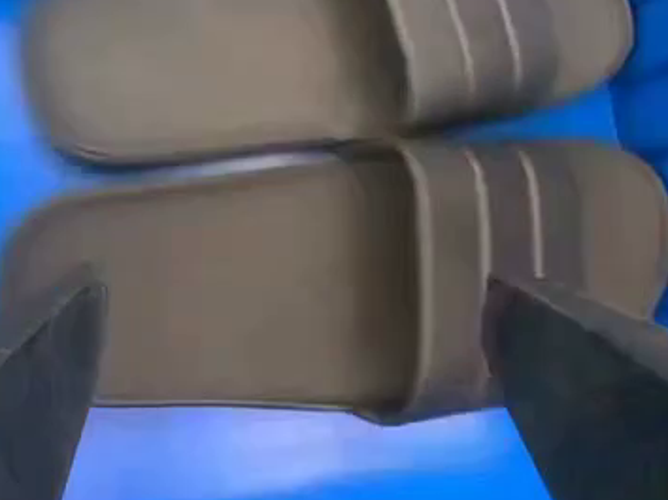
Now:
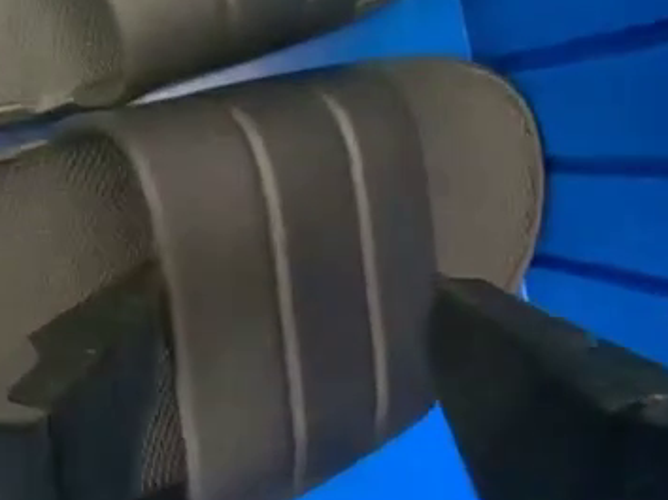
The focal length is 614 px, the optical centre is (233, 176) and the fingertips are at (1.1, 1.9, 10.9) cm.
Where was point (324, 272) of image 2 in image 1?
[511, 269]
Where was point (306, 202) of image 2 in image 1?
[504, 220]
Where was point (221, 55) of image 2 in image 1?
[458, 119]
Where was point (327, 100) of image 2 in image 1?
[522, 157]
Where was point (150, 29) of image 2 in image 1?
[429, 94]
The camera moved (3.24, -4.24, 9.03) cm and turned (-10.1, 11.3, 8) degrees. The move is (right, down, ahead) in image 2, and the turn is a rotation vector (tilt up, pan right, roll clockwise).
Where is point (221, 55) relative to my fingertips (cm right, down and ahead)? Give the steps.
In image 1: (458, 119)
Lens distortion: small
With the camera's turn undone = (458, 119) rotated by (10.1, -11.3, -8) degrees = (317, -10)
Shift in x = 317 - 221 = 96 px
Pixels from centre = 317 - 233 = 84 px
Depth = (focal length · move right - pixels from centre · move ahead) / shift = (614 · 3.24 - 84 · 9.03) / 96 = (1989.36 - 758.52) / 96 = 1230.84 / 96 = 12.8 cm
Right of the camera = (x - centre x) · depth / focal length = (221 - 233) · 12.8 / 614 = -0.3 cm
Down from the camera = (y - centre y) · depth / focal length = (55 - 176) · 12.8 / 614 = -2.5 cm
From the fingertips = (right, down, depth) - fingertips = (-0.3, -2.5, 12.8) - (1.1, 1.9, 10.9) = (-1.4, -4.4, 1.9) cm
Between the fingers? no
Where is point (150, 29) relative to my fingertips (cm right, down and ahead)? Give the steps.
In image 1: (429, 94)
Lens distortion: small
With the camera's turn undone = (429, 94) rotated by (10.1, -11.3, -8) degrees = (287, -33)
Shift in x = 287 - 150 = 137 px
Pixels from centre = 287 - 233 = 54 px
Depth = (focal length · move right - pixels from centre · move ahead) / shift = (614 · 3.24 - 54 · 9.03) / 137 = (1989.36 - 487.62) / 137 = 1501.74 / 137 = 11.0 cm
Right of the camera = (x - centre x) · depth / focal length = (150 - 233) · 11.0 / 614 = -1.5 cm
Down from the camera = (y - centre y) · depth / focal length = (29 - 176) · 11.0 / 614 = -2.6 cm
From the fingertips = (right, down, depth) - fingertips = (-1.5, -2.6, 11.0) - (1.1, 1.9, 10.9) = (-2.6, -4.5, 0.1) cm
Between the fingers? no
